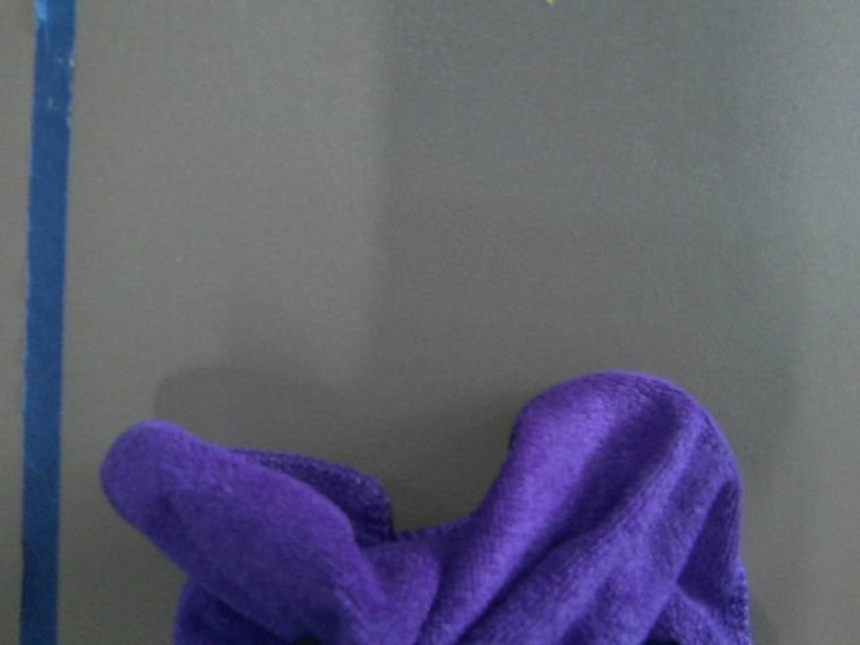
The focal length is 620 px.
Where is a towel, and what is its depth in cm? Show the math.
Location: (601, 538)
Edge pixels: (116, 508), (739, 508)
Size in pixels = 739 - 116 = 623 px
True size ≈ 14.7 cm
Distance = focal length × true size / size in pixels = 620 × 14.7 / 623 = 14.6 cm
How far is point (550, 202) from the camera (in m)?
0.164
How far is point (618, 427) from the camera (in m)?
0.151
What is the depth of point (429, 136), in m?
0.162
